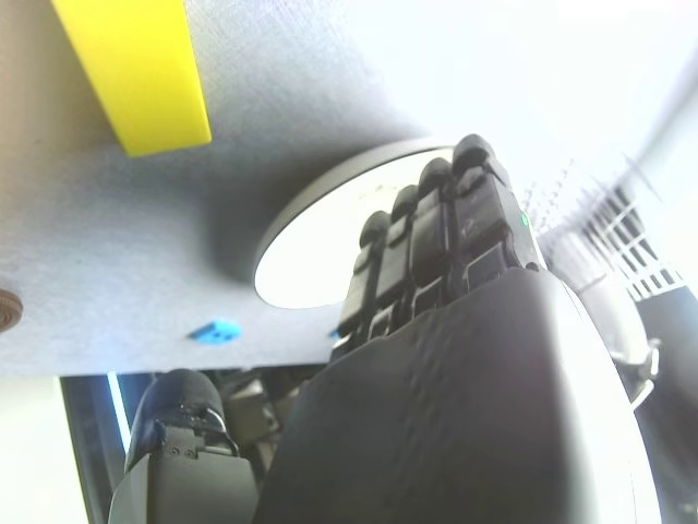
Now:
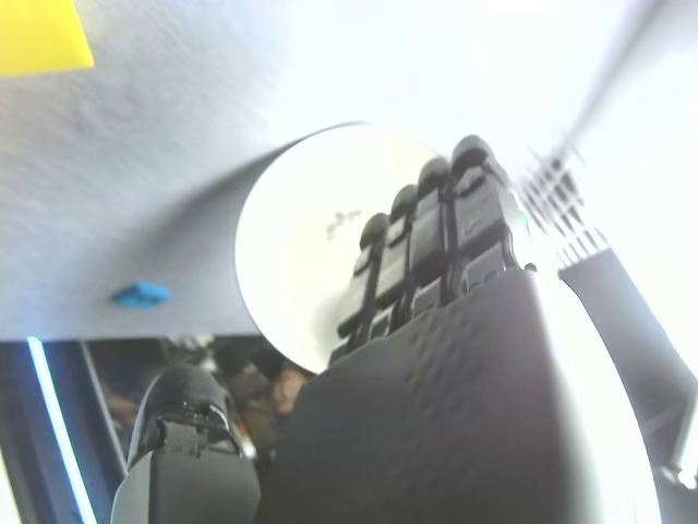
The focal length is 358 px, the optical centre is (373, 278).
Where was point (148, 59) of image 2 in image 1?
[253, 129]
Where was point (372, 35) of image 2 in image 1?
[452, 90]
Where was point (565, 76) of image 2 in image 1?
[636, 109]
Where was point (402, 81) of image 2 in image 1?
[475, 127]
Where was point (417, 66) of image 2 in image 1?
[490, 112]
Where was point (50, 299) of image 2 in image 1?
[139, 337]
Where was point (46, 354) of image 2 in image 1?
[119, 385]
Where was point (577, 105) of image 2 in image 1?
[646, 134]
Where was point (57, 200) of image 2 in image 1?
[158, 252]
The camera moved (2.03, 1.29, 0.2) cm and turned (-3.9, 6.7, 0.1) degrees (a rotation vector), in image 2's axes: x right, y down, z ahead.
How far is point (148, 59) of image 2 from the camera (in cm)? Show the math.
In image 1: (253, 129)
Lens distortion: small
With the camera's turn undone = (253, 129) rotated by (3.9, -6.7, -0.1) degrees = (199, 92)
Disparity in x = 199 - 148 = 51 px
Pixels from centre = 199 - 373 = -174 px
Depth = (focal length × move right - pixels from centre × move ahead) / disparity = (358 × 2.03 - (-174) × 0.2) / 51 = (726.74 - (-34.8)) / 51 = 761.54 / 51 = 14.9 cm
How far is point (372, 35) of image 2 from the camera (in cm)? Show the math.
In image 1: (452, 90)
Lens distortion: small
With the camera's turn undone = (452, 90) rotated by (3.9, -6.7, -0.1) degrees = (411, 62)
Disparity in x = 411 - 372 = 39 px
Pixels from centre = 411 - 373 = 38 px
Depth = (focal length × move right - pixels from centre × move ahead) / disparity = (358 × 2.03 - 38 × 0.2) / 39 = (726.74 - 7.6) / 39 = 719.14 / 39 = 18.4 cm
